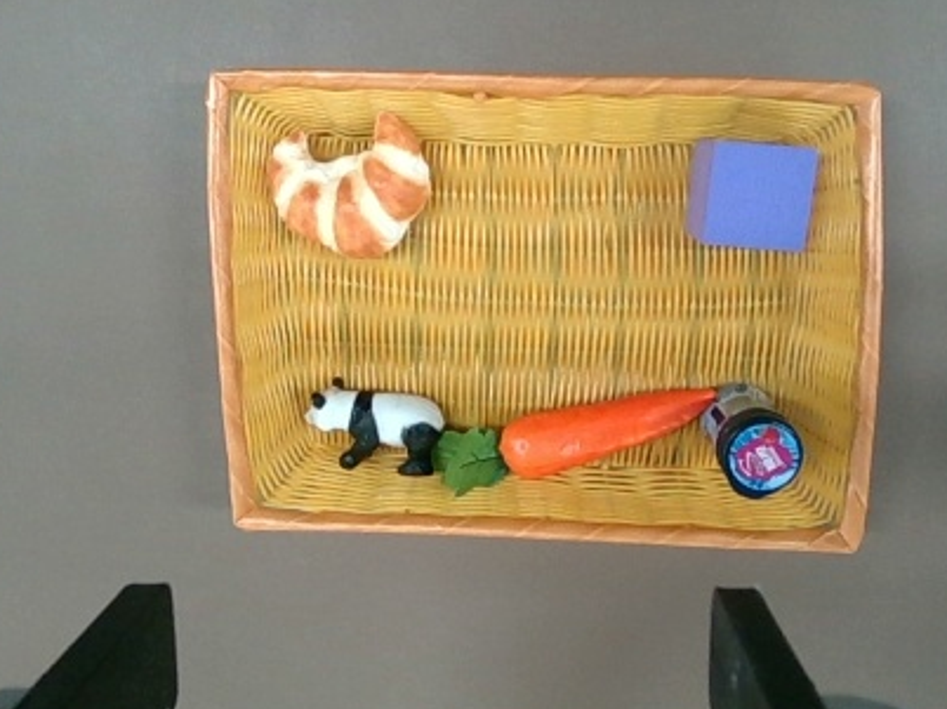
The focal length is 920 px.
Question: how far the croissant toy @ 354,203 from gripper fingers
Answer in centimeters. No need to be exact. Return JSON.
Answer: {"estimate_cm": 42}

